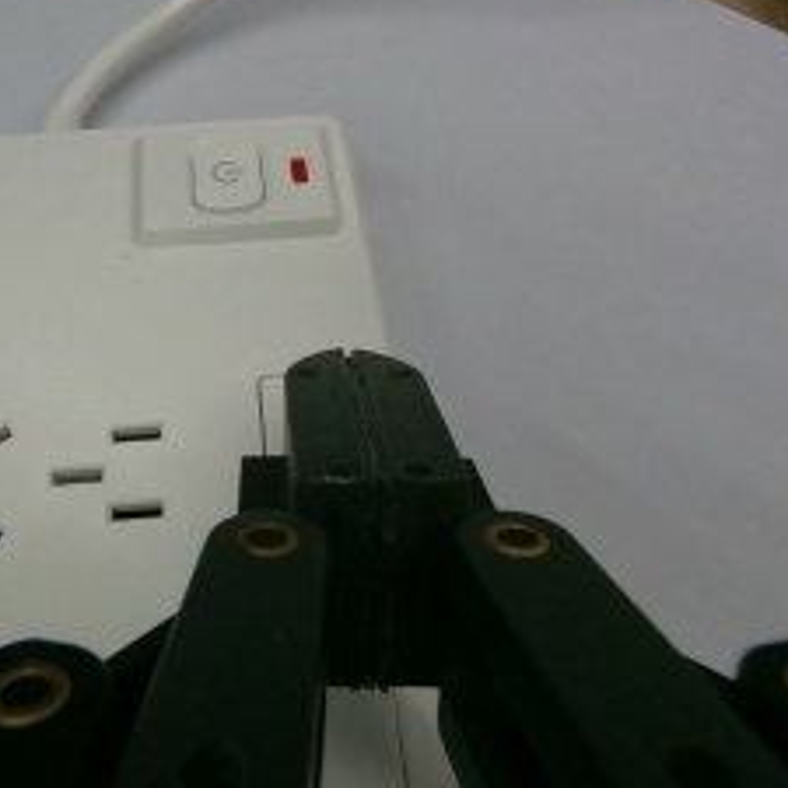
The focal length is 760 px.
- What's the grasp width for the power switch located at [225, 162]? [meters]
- 0.012 meters.
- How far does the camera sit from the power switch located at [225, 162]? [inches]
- 5.7 inches.
